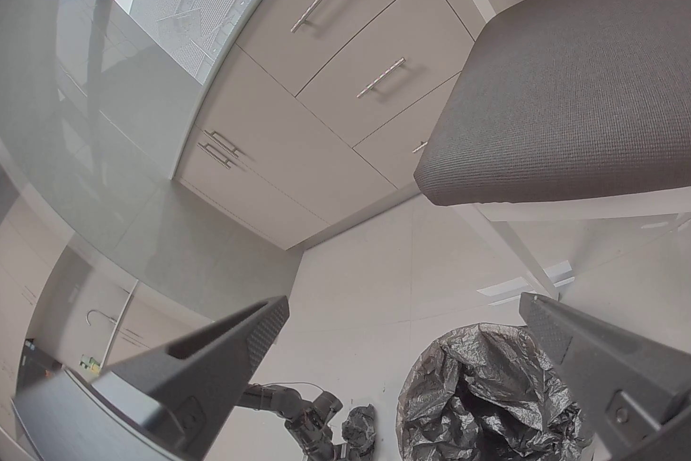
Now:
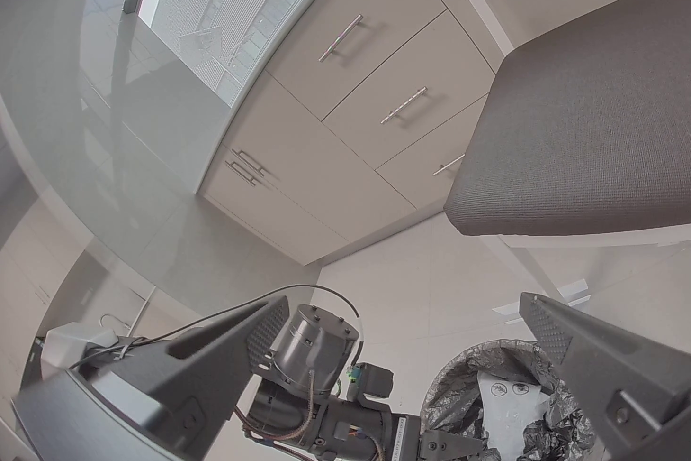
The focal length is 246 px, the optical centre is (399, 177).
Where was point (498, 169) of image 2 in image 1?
[473, 127]
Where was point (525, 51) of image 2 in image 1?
[507, 15]
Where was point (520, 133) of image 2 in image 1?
[499, 88]
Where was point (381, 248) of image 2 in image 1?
[362, 230]
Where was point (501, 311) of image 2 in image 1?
[484, 292]
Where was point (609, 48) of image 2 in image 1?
[598, 3]
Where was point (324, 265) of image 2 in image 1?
[306, 249]
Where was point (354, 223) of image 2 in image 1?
[333, 204]
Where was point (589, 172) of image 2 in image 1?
[582, 122]
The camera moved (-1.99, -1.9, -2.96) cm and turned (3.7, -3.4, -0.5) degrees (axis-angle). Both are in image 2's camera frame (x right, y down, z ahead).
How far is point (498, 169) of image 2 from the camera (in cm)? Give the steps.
Same point in image 1: (473, 127)
Lens distortion: small
Corrected for the turn = (473, 127) rotated by (-3.7, 3.4, 0.5) degrees = (489, 143)
Shift in y = 143 − 169 = -26 px
Pixels from centre = 143 − 177 = -34 px
Depth = (focal length × move down − pixels from centre × move ahead) / shift = (246 × (-1.9) − (-34) × (-2.96)) / (-26) = (-467.4 − 100.64) / (-26) = -568.04 / (-26) = 21.8 cm
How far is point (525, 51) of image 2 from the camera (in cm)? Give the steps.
Same point in image 1: (507, 15)
Lens distortion: too large to triangulate
Depth by eye ≈ 34.7 cm
